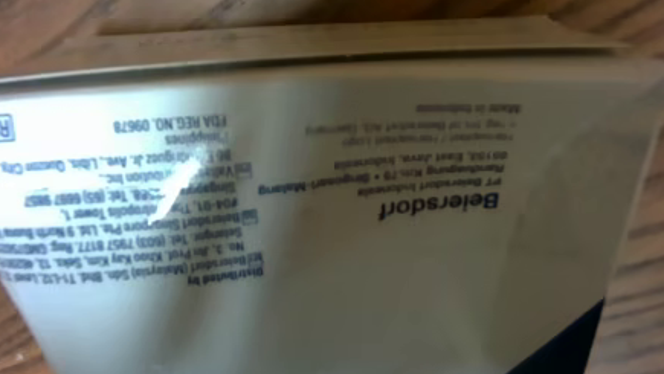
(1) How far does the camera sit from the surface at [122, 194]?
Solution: About 53 mm.
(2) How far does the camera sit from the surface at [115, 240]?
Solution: About 54 mm.
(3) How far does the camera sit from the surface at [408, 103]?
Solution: About 52 mm.
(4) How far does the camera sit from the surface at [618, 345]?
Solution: About 108 mm.
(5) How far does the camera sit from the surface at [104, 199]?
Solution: About 53 mm.
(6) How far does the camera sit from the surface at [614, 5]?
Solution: About 78 mm.
